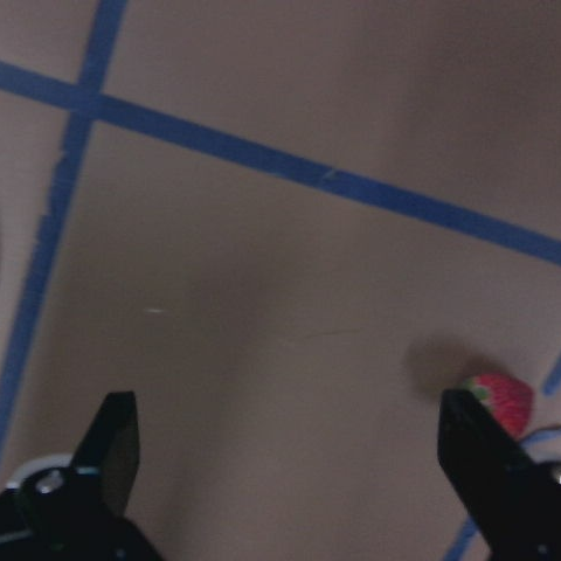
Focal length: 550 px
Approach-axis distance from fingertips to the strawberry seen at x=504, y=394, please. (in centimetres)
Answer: 8.2
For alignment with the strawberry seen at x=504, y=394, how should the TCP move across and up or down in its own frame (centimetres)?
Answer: right 10.1 / down 3.0
